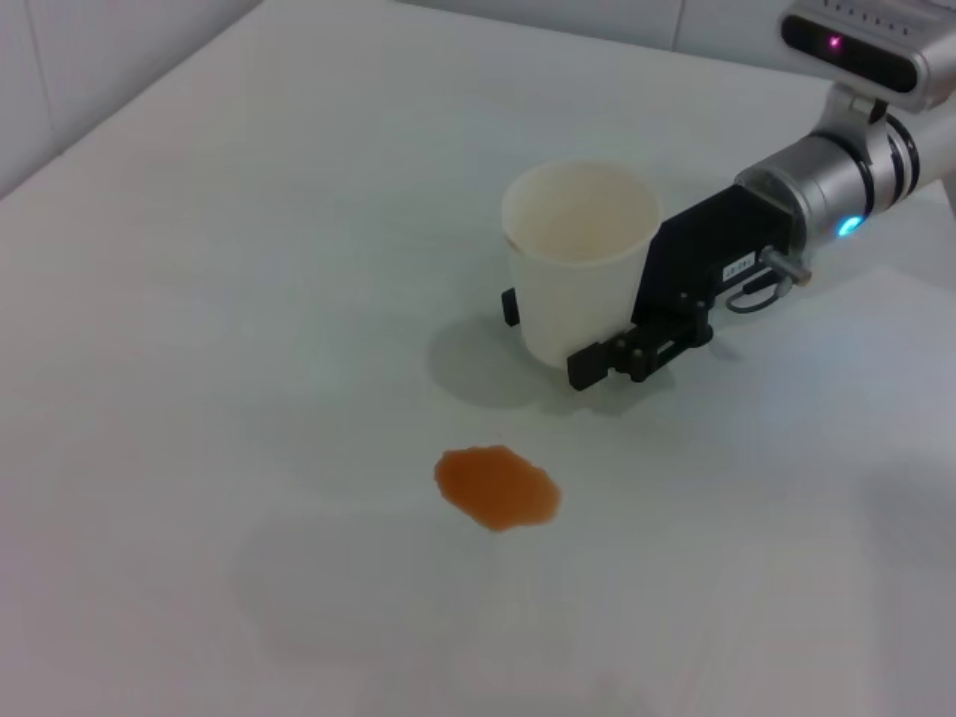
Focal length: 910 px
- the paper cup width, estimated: 6.3cm
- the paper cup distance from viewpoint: 42.5cm
